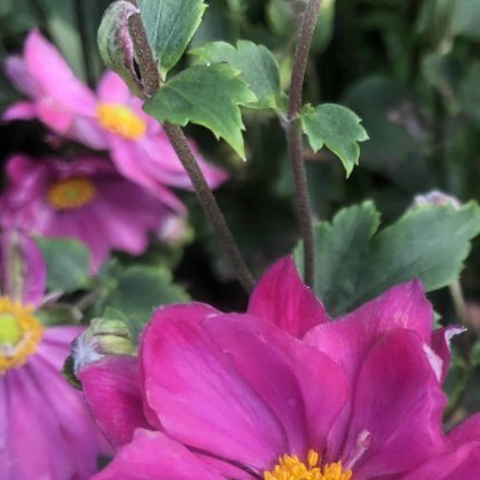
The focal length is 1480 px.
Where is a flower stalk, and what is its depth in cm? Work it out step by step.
Pixel: (188, 157)
Opposite edges: (129, 18), (247, 291)
Apparent size = √((247 − 129)² + (291 − 18)²) = 297 px
True size ≈ 4.4 cm
Distance = focal length × true size ÷ apparent size = 1480 × 4.4 ÷ 297 = 21.9 cm
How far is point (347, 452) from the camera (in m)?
0.237
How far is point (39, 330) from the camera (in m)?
0.285
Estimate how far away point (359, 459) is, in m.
0.236
